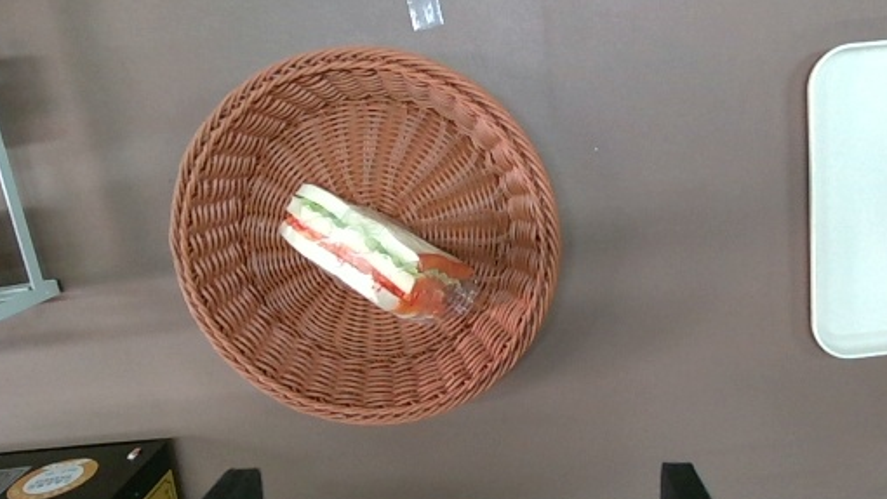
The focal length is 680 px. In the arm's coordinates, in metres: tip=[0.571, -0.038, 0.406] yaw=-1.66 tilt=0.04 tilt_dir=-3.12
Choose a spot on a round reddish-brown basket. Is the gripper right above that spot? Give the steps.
Round reddish-brown basket: pixel (260, 357)
Spot straight below the gripper: (488, 197)
Offset right in the image ~ -0.185 m
Offset up in the image ~ -0.123 m
Image right, in the arm's axes = (cos(yaw), sin(yaw)) = (cos(-1.66), sin(-1.66)) = (-0.089, -0.996)
Image up, in the arm's axes = (-sin(yaw), cos(yaw)) = (0.996, -0.089)
Move = offset right * image right + offset up * image up = -0.185 * (-0.089, -0.996) + (-0.123) * (0.996, -0.089) = (-0.106, 0.195) m
Goal = tip + move = (0.571, -0.038) + (-0.106, 0.195) = (0.465, 0.157) m
Distance to move = sqrt((-0.106)**2 + 0.195**2) = 0.222 m
Lined up (within 0.02 m)? 0.222 >= 0.02, so no
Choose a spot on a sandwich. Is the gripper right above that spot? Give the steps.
Sandwich: pixel (378, 251)
Spot straight below the gripper: (488, 197)
Offset right in the image ~ -0.074 m
Offset up in the image ~ -0.023 m
Image right, in the arm's axes = (cos(yaw), sin(yaw)) = (cos(-1.66), sin(-1.66)) = (-0.089, -0.996)
Image up, in the arm's axes = (-sin(yaw), cos(yaw)) = (0.996, -0.089)
Move = offset right * image right + offset up * image up = -0.074 * (-0.089, -0.996) + (-0.023) * (0.996, -0.089) = (-0.016, 0.076) m
Goal = tip + move = (0.571, -0.038) + (-0.016, 0.076) = (0.555, 0.038) m
Distance to move = sqrt((-0.016)**2 + 0.076**2) = 0.078 m
Lined up (within 0.02 m)? 0.078 >= 0.02, so no
